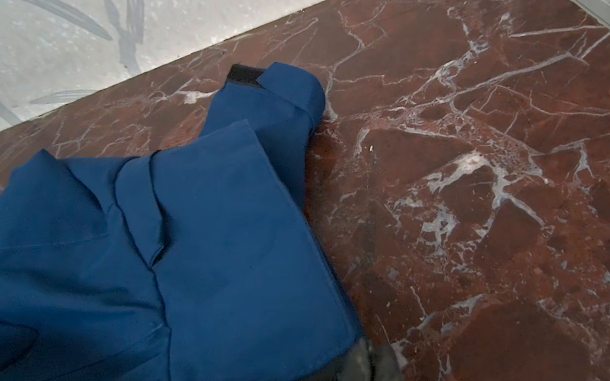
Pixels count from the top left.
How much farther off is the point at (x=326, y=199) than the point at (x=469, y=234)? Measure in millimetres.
65
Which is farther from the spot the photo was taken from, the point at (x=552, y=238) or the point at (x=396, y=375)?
point at (x=552, y=238)
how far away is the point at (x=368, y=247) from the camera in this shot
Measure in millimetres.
257
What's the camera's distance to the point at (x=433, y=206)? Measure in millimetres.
252
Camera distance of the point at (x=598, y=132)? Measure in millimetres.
227
